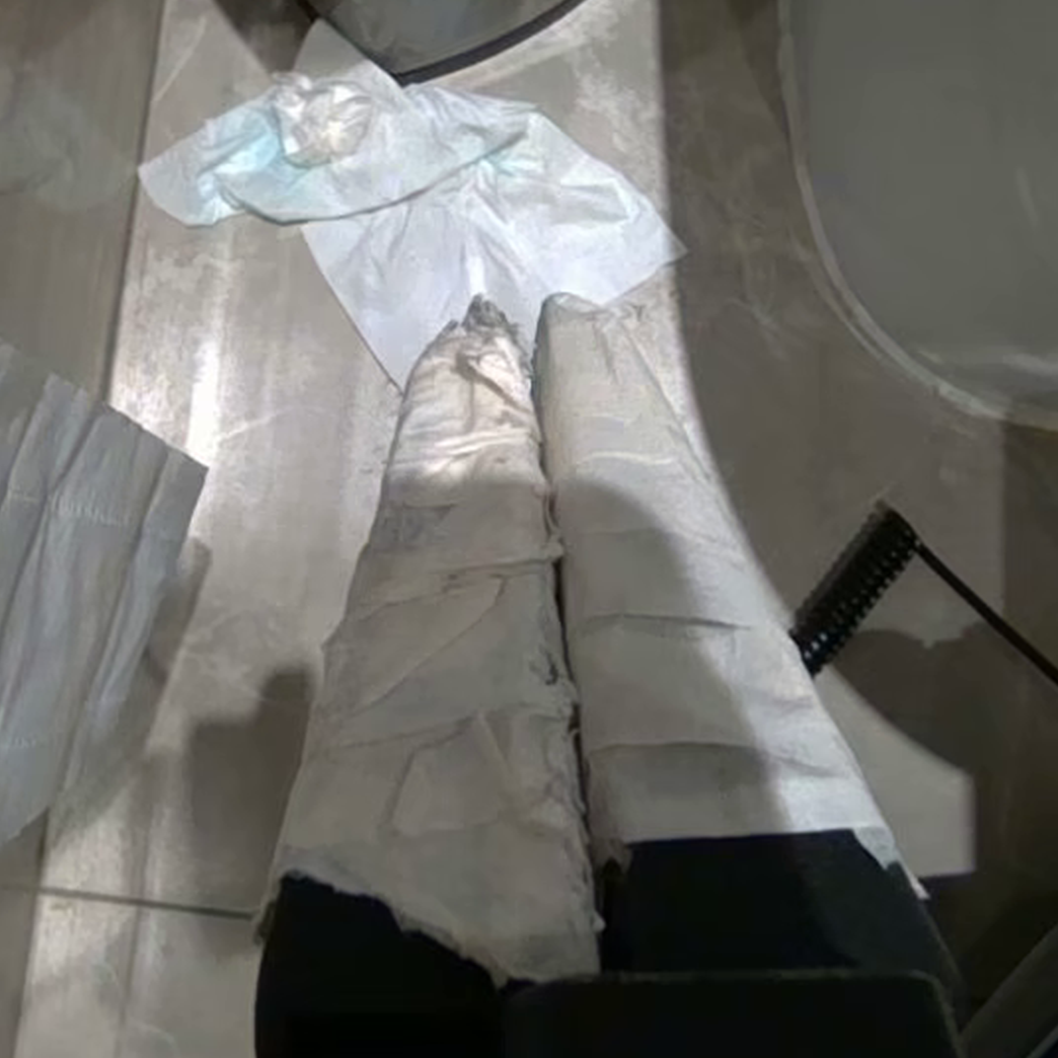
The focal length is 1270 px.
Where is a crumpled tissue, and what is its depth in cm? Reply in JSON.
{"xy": [403, 182], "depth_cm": 65.4}
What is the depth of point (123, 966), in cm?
60.2
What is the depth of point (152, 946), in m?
0.60
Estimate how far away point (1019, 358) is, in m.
0.59
